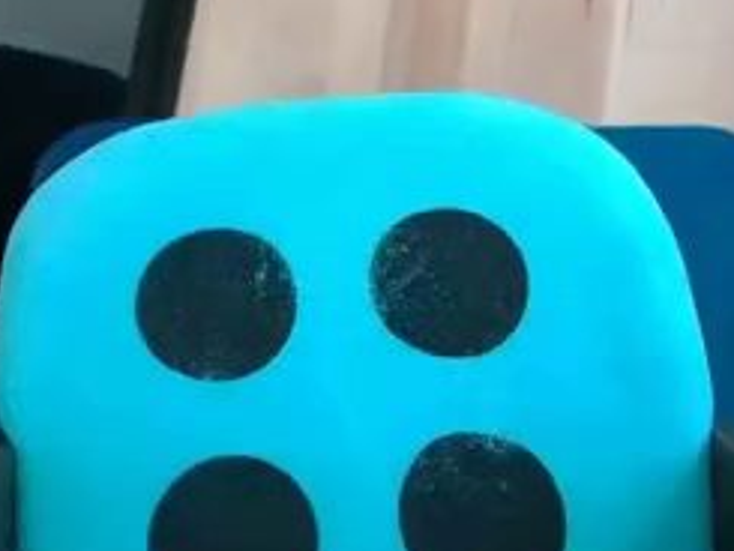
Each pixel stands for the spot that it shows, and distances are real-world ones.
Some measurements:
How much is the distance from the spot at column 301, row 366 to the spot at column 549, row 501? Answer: About 2.9 cm.
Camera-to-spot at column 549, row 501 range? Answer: About 10.0 cm.
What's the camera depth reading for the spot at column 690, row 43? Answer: About 29.8 cm.
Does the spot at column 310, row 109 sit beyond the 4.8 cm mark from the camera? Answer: Yes.
